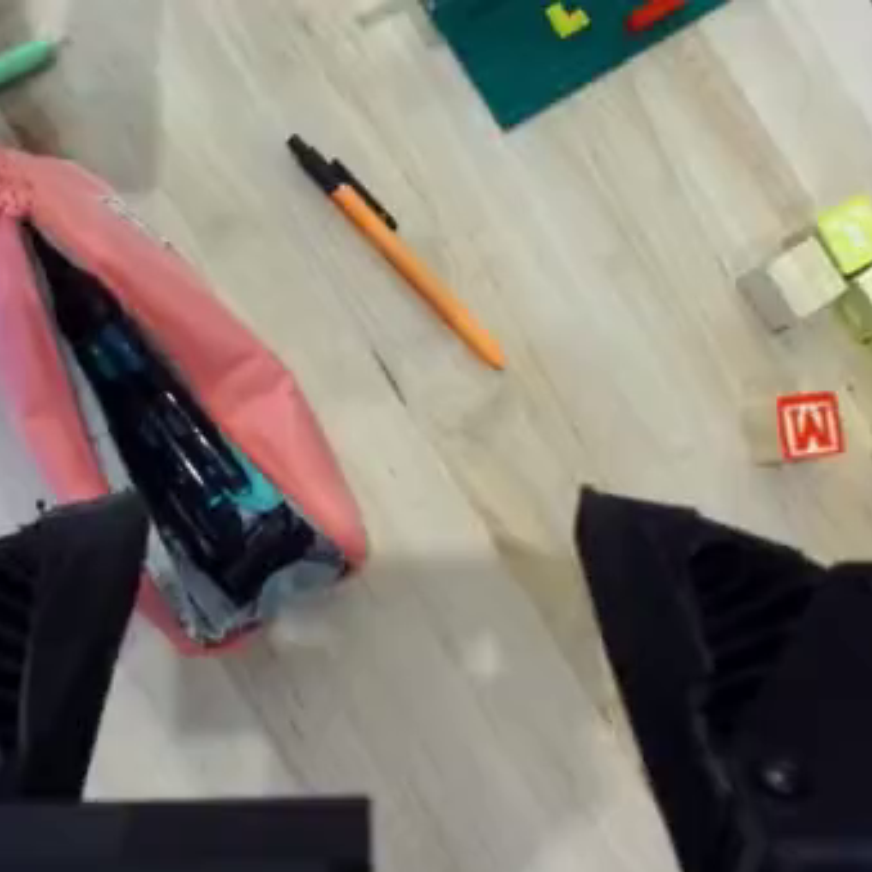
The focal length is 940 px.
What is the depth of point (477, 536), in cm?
44.3
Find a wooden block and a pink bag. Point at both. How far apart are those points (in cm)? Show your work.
Wooden block: pixel (798, 284), depth ≈ 43.5 cm
Pink bag: pixel (32, 204), depth ≈ 34.8 cm
Offset across the image ≈ 32.5 cm
Depth offset = 43.5 - 34.8 = 8.7 cm
Straight-line distance = √(offset across the image² + depth offset²) = √(32.5² + 8.7²) = 33.6 cm
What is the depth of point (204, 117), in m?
0.447
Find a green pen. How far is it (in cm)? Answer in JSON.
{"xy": [27, 60], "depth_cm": 43.4}
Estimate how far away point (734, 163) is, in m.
0.468
